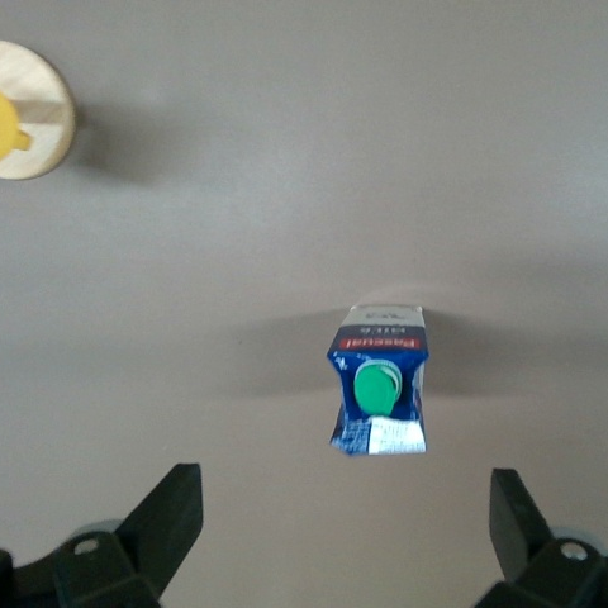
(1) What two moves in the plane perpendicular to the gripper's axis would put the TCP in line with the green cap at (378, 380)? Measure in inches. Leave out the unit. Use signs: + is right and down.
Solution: 0.4, 0.0
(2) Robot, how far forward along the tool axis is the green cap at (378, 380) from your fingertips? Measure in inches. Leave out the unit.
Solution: 6.5
